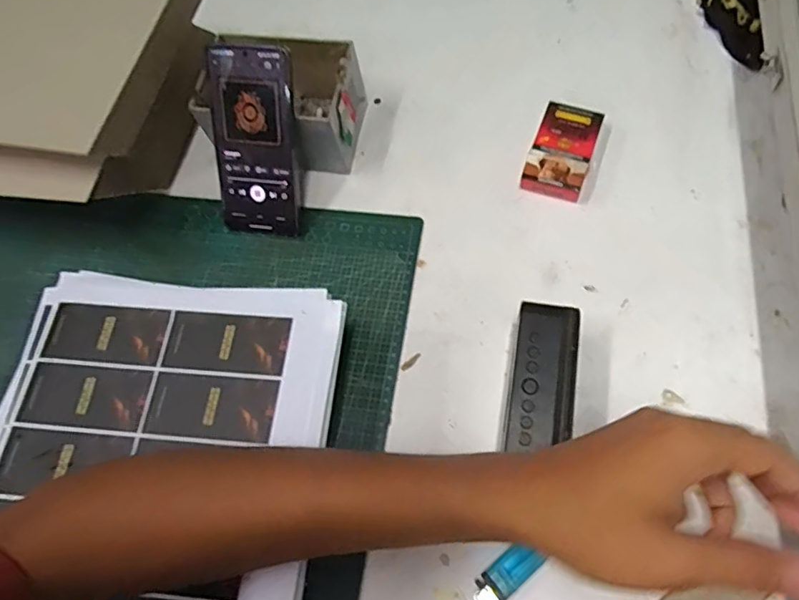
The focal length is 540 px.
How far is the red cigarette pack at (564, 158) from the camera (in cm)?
51.7
